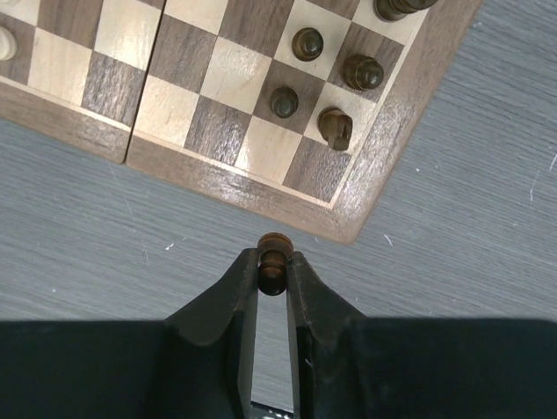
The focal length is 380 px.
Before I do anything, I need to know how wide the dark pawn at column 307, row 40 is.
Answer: 1.4 centimetres
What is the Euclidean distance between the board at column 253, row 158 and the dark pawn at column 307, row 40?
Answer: 7.1 centimetres
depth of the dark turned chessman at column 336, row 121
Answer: 17.3 centimetres
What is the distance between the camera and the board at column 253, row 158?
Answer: 21.4 centimetres
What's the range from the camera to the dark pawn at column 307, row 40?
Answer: 16.8 centimetres
